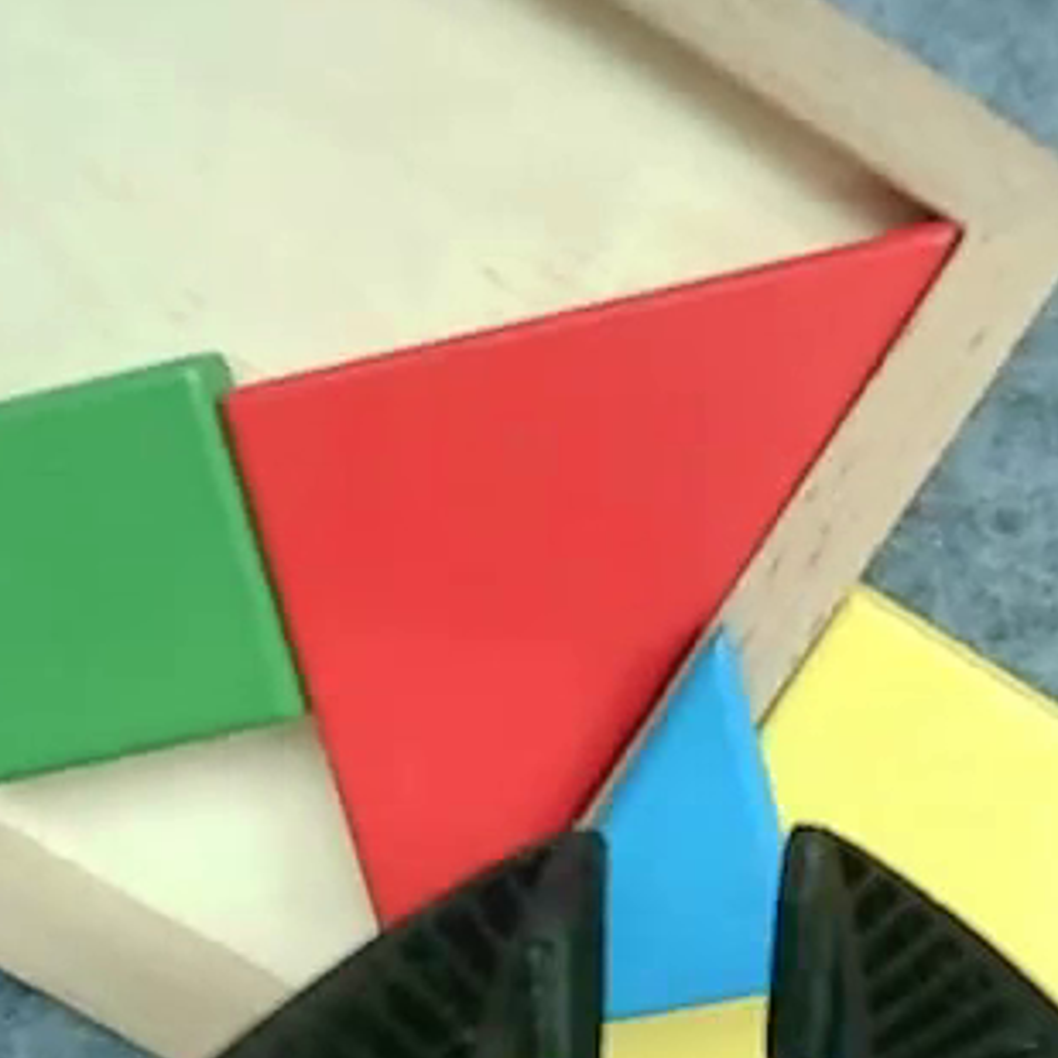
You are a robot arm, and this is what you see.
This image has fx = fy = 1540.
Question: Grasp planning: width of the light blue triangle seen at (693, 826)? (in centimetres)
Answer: 1.7 centimetres, roughly.

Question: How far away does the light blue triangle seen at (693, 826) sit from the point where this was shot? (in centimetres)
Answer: Estimated at 14.1 centimetres.

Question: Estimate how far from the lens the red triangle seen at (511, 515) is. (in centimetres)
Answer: Its depth is about 14.2 centimetres.

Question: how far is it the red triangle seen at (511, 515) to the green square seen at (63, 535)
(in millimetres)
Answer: Around 41 millimetres.

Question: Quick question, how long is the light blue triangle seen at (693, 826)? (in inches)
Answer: It measures roughly 1.2 inches.

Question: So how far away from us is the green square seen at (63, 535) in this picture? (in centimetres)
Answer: Close to 14.2 centimetres.

